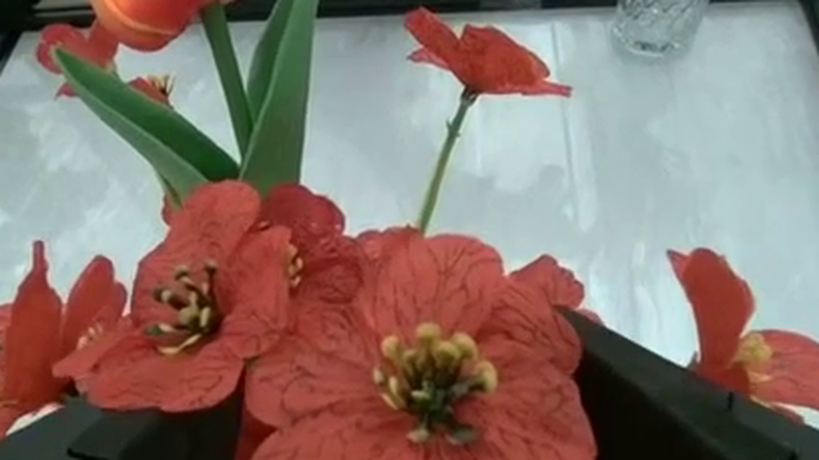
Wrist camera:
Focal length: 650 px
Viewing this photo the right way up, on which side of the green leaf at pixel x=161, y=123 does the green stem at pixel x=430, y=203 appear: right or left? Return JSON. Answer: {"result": "right"}
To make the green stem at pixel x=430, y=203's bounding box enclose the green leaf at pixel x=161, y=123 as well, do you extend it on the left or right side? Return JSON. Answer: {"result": "left"}
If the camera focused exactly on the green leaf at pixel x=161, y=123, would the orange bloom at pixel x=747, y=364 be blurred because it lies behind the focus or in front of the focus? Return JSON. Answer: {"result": "in front of the focus"}
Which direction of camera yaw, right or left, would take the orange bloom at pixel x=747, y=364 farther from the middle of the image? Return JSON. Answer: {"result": "left"}
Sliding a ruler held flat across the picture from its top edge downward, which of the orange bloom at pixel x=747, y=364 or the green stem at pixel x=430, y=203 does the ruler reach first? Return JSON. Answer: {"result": "the green stem"}
